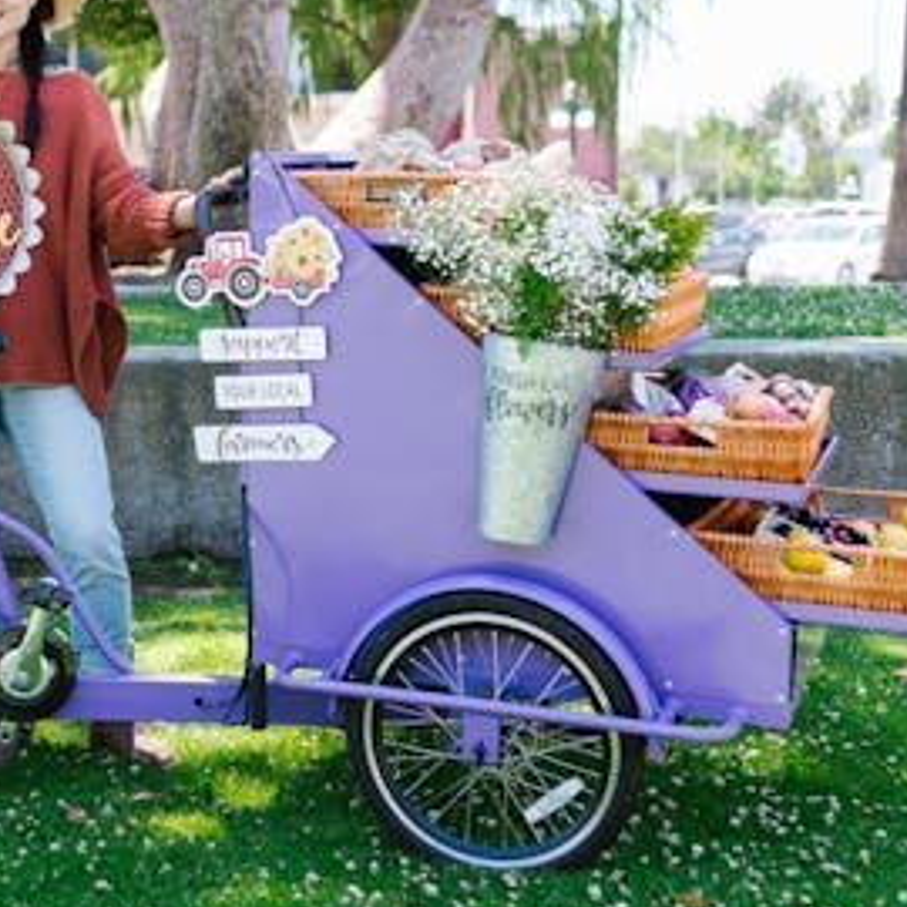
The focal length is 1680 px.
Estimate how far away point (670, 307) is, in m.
3.479
